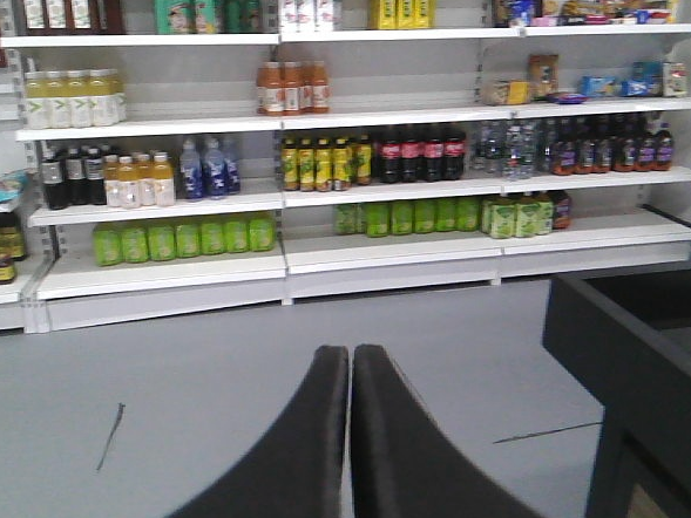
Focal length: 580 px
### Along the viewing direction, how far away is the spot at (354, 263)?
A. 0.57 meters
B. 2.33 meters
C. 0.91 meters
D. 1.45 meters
B. 2.33 meters

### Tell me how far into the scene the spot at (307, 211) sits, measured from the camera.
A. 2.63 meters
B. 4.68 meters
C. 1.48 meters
A. 2.63 meters

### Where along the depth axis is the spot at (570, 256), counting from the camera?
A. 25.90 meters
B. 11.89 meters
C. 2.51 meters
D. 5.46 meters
C. 2.51 meters

